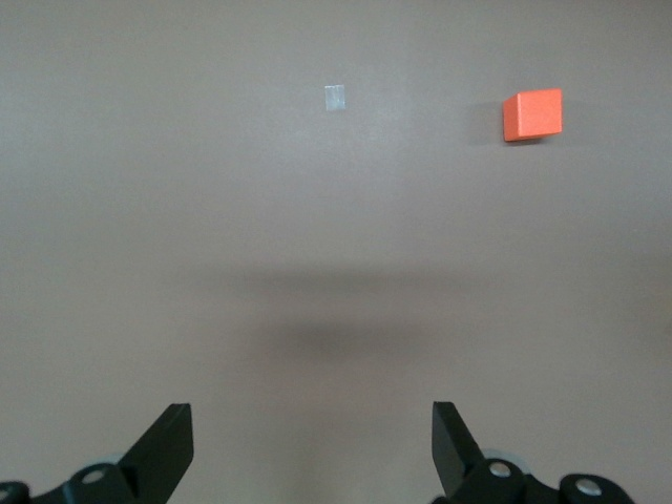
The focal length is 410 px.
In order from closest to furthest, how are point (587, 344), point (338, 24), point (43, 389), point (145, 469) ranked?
point (145, 469)
point (338, 24)
point (587, 344)
point (43, 389)

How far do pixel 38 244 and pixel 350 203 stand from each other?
16.80 inches

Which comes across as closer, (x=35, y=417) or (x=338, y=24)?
(x=338, y=24)

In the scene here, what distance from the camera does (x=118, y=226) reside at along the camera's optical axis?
54.0 cm

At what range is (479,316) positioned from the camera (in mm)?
542

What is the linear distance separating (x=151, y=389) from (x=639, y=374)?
67.7 cm

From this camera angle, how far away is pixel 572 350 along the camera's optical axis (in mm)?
545

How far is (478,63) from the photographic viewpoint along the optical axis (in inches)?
19.29

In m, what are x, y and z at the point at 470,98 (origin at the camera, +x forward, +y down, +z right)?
(0.497, -0.195, 0.162)

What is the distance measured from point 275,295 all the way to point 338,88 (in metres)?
0.277

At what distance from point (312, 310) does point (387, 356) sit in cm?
12.1

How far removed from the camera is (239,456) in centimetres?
59.0

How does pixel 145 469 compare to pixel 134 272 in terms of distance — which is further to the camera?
pixel 134 272

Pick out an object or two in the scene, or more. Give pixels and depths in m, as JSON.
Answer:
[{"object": "orange block", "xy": [531, 113], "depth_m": 0.459}]

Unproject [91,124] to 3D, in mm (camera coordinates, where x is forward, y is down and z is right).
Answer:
(518, -170, -318)

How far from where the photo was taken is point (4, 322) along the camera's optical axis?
22.39 inches

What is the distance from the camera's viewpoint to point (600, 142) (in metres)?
0.499

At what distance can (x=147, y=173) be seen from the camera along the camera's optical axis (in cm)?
52.6
